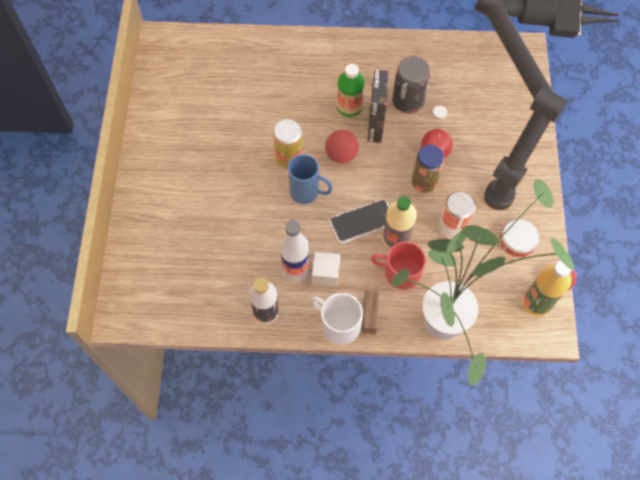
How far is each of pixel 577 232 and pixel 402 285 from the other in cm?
117.8

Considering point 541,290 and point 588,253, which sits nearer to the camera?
point 541,290

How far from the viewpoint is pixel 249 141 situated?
193.7cm

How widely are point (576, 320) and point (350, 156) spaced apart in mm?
1133

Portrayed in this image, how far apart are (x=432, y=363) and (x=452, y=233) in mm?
819

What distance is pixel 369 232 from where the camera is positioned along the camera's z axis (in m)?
1.83

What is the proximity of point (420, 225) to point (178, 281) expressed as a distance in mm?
573

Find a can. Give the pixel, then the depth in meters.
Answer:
[287,141], 1.796 meters

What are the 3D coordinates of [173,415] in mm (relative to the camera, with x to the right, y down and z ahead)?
(-452, 542, 2433)

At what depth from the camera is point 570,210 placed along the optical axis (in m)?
2.73

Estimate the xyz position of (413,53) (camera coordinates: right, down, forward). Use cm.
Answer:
(24.3, -48.5, 204.8)

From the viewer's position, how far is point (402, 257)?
1806 millimetres

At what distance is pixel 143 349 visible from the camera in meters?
2.23

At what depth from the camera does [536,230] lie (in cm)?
180.1

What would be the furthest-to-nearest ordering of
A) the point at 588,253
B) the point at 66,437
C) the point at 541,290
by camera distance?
the point at 588,253, the point at 66,437, the point at 541,290

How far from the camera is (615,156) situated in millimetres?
2819

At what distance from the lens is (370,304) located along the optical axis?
171.8 cm

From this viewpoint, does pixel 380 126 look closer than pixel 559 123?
Yes
